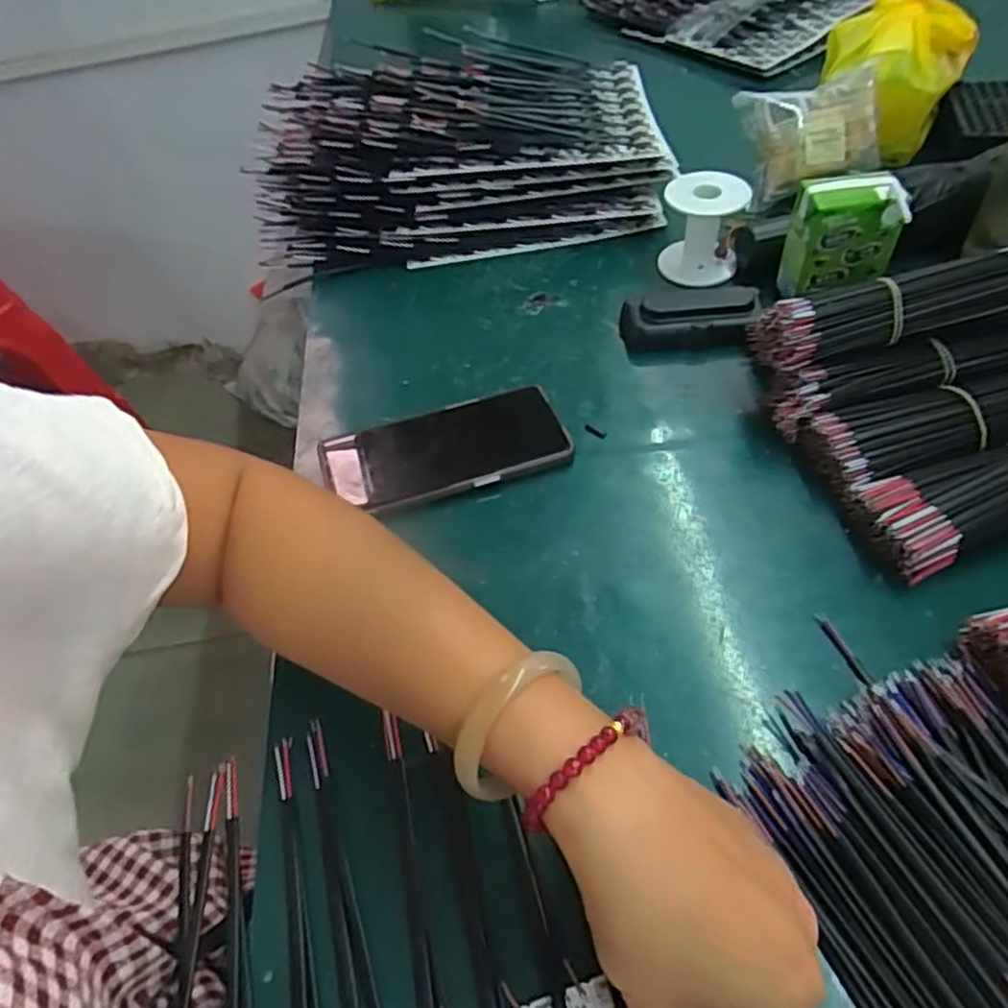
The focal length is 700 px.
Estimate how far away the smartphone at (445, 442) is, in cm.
48.0
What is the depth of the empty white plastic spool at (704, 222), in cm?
56.7
